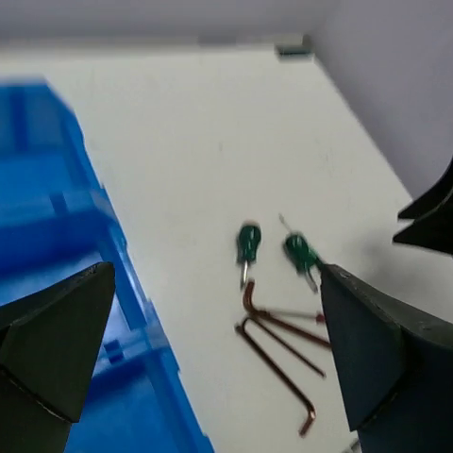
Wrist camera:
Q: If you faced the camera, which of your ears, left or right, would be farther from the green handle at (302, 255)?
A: right
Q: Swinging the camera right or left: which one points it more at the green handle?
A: right
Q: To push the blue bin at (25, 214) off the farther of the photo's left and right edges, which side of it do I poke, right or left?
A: left
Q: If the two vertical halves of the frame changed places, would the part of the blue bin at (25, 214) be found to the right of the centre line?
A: yes
